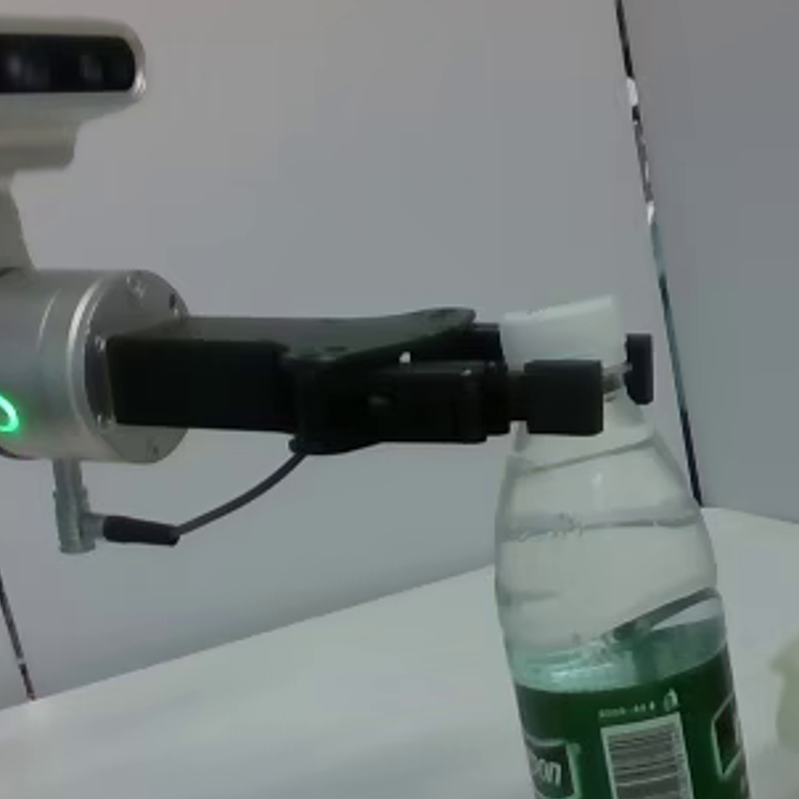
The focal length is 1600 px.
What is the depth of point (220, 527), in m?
0.882
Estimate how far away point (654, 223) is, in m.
0.932
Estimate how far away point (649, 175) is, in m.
0.925
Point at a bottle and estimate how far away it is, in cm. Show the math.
Location: (609, 609)
Opposite edges: (509, 653), (723, 615)
Apparent size = sqrt((723 - 509)^2 + (653 - 615)^2) = 217 px
Real size ≈ 5.7 cm
Distance from the camera = focal length * real size / apparent size = 1600 * 5.7 / 217 = 42.0 cm
